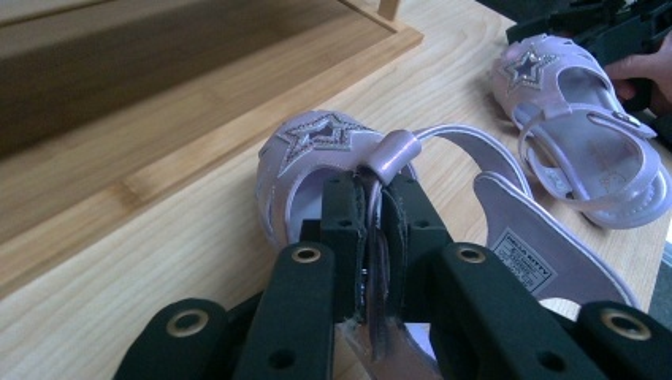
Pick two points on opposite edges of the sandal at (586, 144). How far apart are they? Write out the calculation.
Physical size ≈ 16.8 cm
Edges: (507, 48), (649, 220)
Apparent size = √((649 − 507)² + (220 − 48)²) = 223 px
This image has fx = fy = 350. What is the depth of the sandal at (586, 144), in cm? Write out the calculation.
Depth = focal length × physical size / apparent size = 350 × 16.8 / 223 = 26.4 cm
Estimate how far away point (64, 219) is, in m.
0.177
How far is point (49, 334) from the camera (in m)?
0.155
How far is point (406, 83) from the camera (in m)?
0.317
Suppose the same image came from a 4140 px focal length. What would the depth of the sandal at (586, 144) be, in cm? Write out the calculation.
Depth = focal length × physical size / apparent size = 4140 × 16.8 / 223 = 311.9 cm
